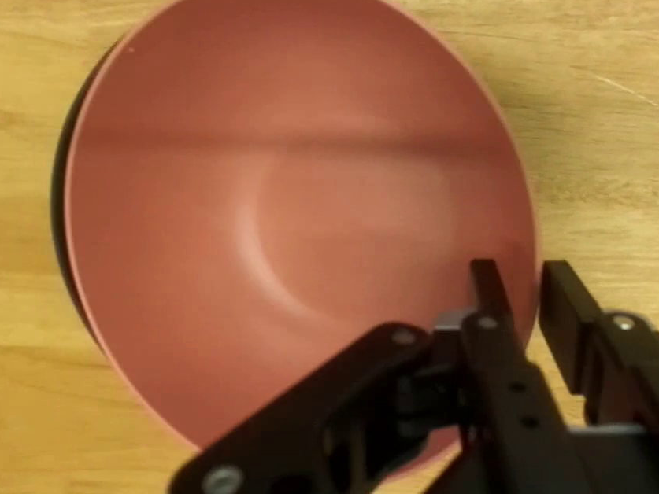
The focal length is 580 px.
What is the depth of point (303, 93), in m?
0.228
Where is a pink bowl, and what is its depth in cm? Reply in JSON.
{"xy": [295, 186], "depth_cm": 25.2}
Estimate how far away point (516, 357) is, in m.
0.107
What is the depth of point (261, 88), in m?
0.226
